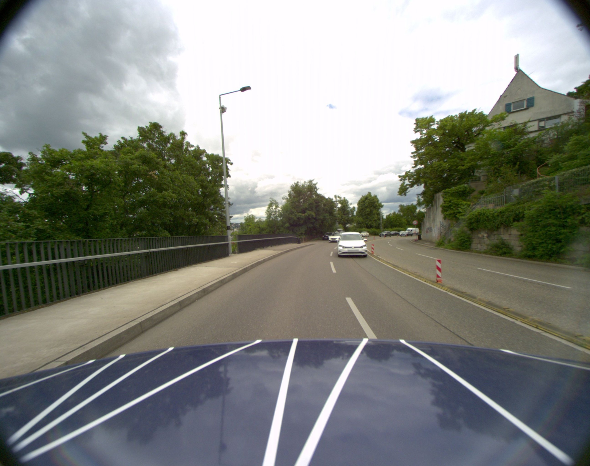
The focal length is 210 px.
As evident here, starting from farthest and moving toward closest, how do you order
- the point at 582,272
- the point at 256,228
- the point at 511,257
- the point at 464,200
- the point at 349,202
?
the point at 349,202, the point at 256,228, the point at 464,200, the point at 511,257, the point at 582,272

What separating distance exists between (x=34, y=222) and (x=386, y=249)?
71.8ft

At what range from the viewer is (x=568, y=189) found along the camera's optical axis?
8.67 meters

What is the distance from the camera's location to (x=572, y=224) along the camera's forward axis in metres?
8.03

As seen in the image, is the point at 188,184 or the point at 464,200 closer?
the point at 188,184

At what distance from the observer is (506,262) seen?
35.1 ft

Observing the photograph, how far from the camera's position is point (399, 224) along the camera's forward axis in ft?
257

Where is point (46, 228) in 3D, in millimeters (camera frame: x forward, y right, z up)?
(6216, -7480, 209)

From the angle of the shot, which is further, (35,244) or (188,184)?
(188,184)

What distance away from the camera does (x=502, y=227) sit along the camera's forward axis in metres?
11.3

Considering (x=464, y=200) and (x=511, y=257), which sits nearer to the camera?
(x=511, y=257)

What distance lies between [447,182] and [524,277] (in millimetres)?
18425

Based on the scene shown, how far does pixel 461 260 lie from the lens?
11913 mm

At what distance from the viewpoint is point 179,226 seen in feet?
45.7

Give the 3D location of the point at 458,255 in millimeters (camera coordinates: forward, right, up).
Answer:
(14102, 11043, -1391)

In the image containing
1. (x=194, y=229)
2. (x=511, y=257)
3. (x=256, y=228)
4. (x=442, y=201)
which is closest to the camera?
(x=511, y=257)

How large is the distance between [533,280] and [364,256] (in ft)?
25.3

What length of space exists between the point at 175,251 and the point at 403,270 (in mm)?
9470

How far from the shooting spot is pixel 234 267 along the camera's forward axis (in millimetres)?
9155

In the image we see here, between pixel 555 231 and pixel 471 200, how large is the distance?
12.6 meters

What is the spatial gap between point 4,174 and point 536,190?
20416 mm

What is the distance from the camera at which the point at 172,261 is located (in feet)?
26.5

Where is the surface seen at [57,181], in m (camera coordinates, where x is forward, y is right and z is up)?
(6.35, -7.33, 1.65)
